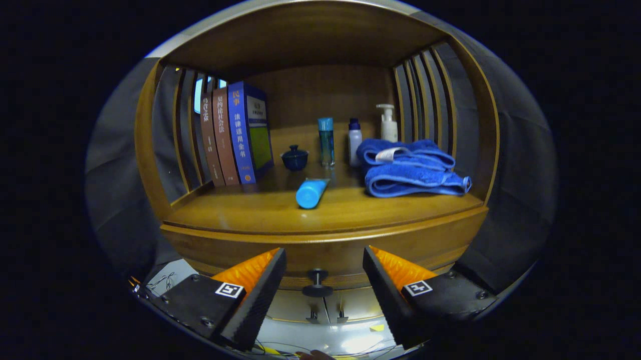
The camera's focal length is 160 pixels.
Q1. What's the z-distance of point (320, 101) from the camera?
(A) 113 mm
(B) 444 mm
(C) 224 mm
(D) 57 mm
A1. (B)

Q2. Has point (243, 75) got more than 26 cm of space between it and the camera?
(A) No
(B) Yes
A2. (B)

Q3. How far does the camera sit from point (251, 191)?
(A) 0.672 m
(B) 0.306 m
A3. (B)

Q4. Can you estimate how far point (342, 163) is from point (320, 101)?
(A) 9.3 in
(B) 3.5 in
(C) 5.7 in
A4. (A)

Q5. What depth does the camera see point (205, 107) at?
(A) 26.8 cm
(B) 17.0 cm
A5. (A)

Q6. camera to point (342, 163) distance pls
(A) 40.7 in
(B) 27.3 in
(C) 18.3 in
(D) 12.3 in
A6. (C)

